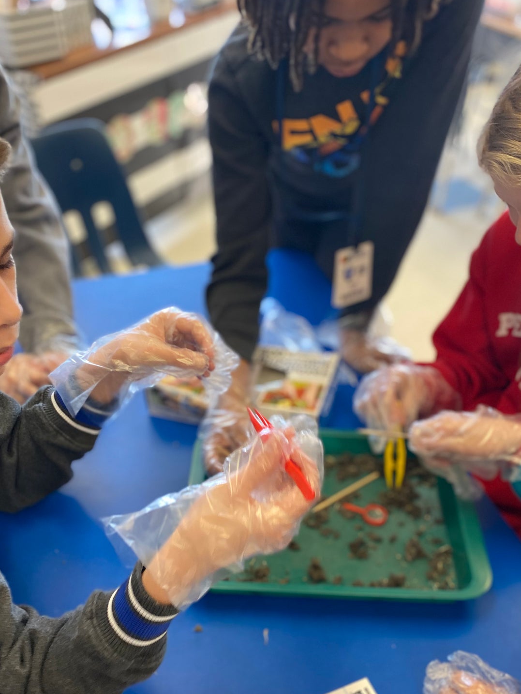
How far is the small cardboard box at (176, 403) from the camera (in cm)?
114.1
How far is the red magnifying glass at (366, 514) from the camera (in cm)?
101.2
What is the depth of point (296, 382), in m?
1.22
